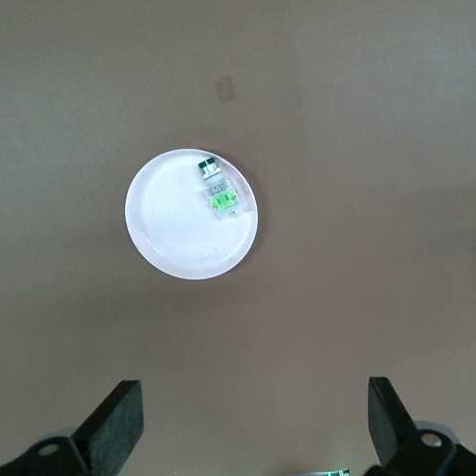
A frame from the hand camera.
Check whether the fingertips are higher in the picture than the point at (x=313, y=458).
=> Yes.
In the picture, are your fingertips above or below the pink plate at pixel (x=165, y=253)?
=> In the picture, the fingertips are below the pink plate at pixel (x=165, y=253).
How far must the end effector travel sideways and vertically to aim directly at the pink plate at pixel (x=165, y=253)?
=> Move 16.2 centimeters to the left and 1.1 centimeters up to align with the pink plate at pixel (x=165, y=253).
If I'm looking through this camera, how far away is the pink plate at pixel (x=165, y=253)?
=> Approximately 56.6 centimeters.
